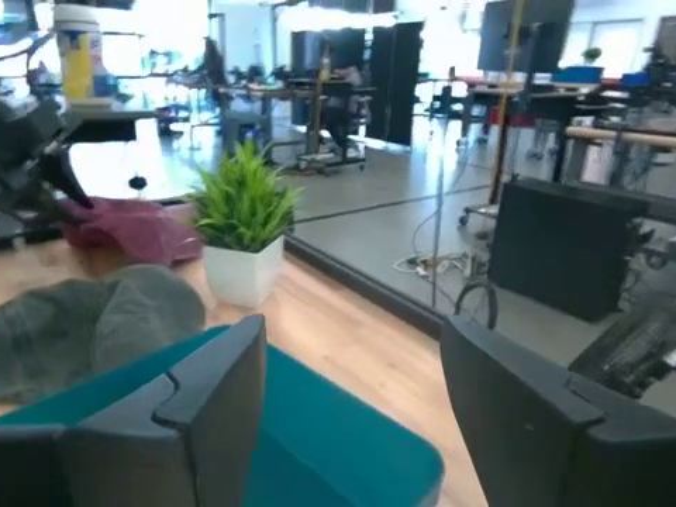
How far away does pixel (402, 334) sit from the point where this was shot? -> The depth is 452 mm.
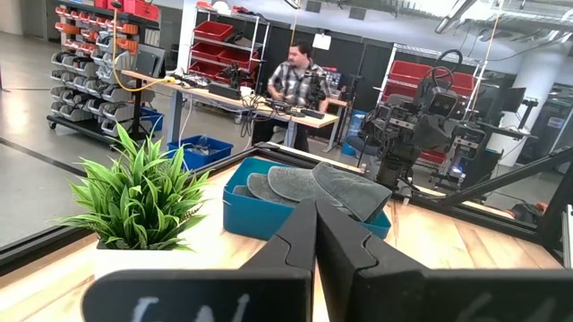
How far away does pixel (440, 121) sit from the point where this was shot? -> The depth is 556 mm.
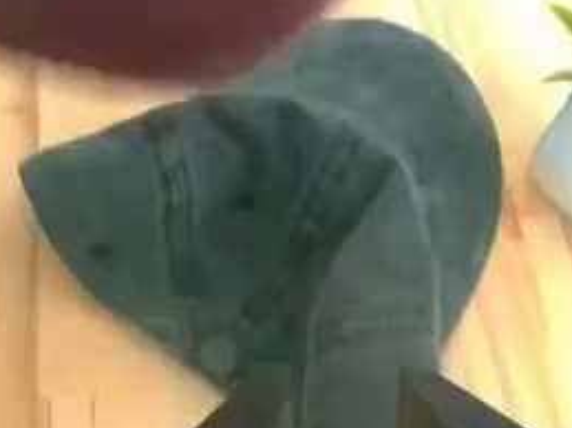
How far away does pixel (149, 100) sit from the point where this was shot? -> The depth is 351 mm.
